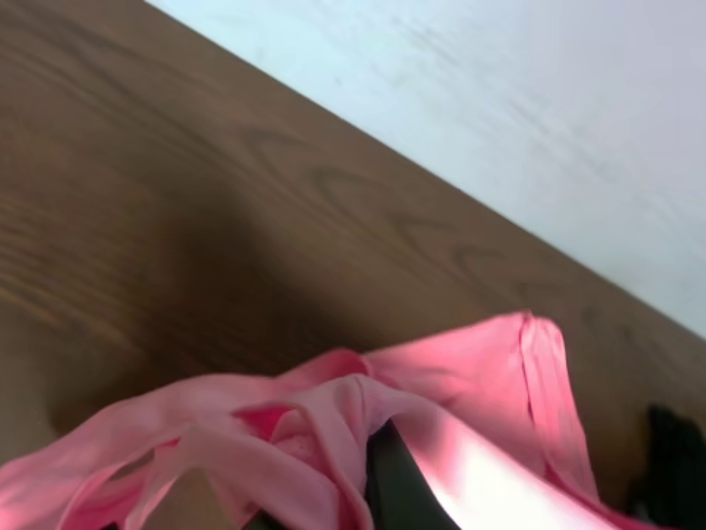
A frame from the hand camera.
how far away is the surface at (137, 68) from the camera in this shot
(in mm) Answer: I'd say 469 millimeters.
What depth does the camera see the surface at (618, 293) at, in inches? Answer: The surface at (618, 293) sits about 29.9 inches away.
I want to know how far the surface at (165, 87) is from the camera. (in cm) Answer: Depth: 47.6 centimeters.
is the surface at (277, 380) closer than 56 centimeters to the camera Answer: yes
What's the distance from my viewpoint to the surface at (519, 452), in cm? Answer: The camera is 51.1 centimeters from the surface at (519, 452).
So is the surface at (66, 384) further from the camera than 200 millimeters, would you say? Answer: yes
